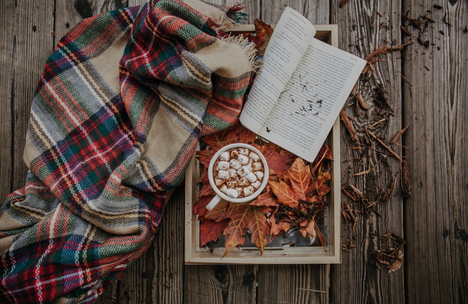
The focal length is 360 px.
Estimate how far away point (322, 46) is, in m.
0.621
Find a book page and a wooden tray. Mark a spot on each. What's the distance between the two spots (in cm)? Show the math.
Book page: pixel (277, 67), depth ≈ 60.4 cm
Wooden tray: pixel (278, 250), depth ≈ 61.3 cm
Offset across the image ≈ 31.0 cm
Depth offset = 61.3 - 60.4 = 0.9 cm
Distance = √(offset across the image² + depth offset²) = √(31.0² + 0.9²) = 31.0 cm
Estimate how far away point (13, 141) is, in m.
0.651
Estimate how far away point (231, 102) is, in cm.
59.2
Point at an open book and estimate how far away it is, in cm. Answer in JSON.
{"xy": [300, 87], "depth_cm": 62.5}
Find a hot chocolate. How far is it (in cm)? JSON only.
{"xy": [238, 172], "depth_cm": 54.5}
